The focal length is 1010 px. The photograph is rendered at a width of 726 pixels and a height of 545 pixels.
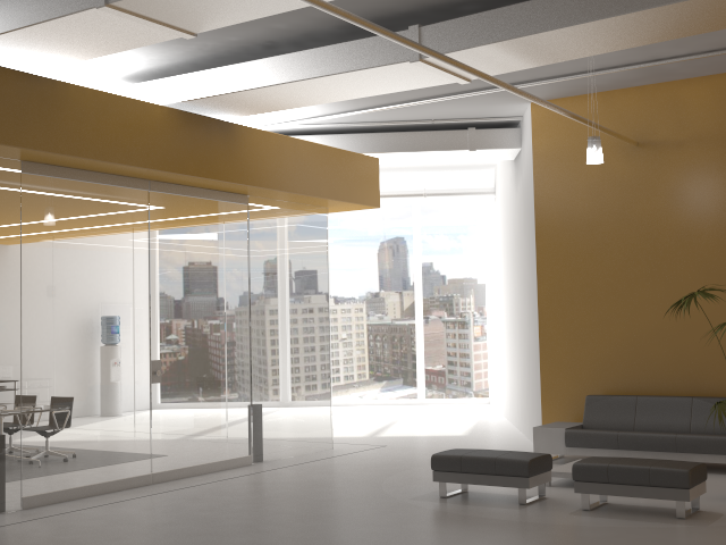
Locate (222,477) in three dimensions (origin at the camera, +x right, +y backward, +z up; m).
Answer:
(-1.56, -11.16, -2.28)

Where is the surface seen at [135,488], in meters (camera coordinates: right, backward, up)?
(-2.37, -10.44, -2.26)

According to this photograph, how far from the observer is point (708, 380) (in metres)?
11.9

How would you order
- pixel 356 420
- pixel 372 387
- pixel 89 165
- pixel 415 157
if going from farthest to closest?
1. pixel 372 387
2. pixel 356 420
3. pixel 415 157
4. pixel 89 165

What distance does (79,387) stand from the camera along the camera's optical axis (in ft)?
32.6

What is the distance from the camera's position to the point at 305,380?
13.2 m

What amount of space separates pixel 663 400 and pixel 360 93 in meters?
5.02

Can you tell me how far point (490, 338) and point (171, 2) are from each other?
45.5 ft

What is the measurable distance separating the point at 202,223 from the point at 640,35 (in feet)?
17.6

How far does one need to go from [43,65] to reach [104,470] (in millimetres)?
4066

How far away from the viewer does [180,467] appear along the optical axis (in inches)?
438

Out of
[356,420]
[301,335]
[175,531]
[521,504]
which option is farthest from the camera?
[356,420]

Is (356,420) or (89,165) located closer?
(89,165)

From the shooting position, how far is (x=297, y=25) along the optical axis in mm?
9524

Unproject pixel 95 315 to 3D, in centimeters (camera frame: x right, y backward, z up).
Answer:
(-272, -1017, -43)

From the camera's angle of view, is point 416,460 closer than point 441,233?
Yes

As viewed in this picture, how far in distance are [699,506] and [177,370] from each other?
5.58 m

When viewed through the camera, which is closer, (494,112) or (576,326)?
(576,326)

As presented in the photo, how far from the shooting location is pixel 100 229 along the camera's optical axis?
33.7 feet

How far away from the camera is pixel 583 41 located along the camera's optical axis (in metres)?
8.72

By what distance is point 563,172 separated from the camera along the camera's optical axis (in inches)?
508

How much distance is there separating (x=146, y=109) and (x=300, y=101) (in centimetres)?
161

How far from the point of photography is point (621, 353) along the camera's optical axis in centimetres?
1241
